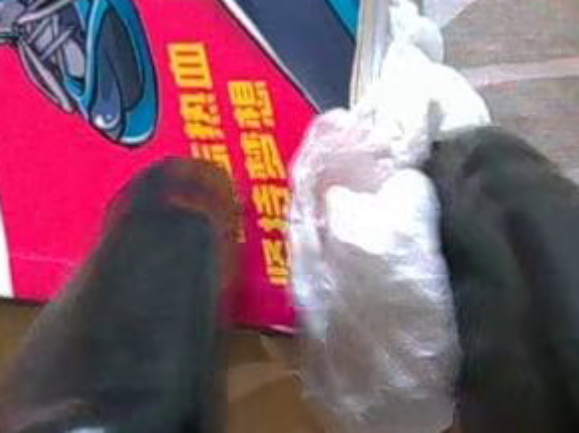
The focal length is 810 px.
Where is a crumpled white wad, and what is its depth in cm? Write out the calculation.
Position in the image: (365, 295)
Edges: (289, 232), (441, 249)
Size in the image = sqrt((441 - 289)**2 + (249 - 232)**2) = 153 px
Physical size ~ 2.0 cm
Depth = focal length * physical size / size in the image = 810 * 2.0 / 153 = 10.6 cm
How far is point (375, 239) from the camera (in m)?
0.096
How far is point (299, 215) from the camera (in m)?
0.104
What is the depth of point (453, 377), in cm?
9.5
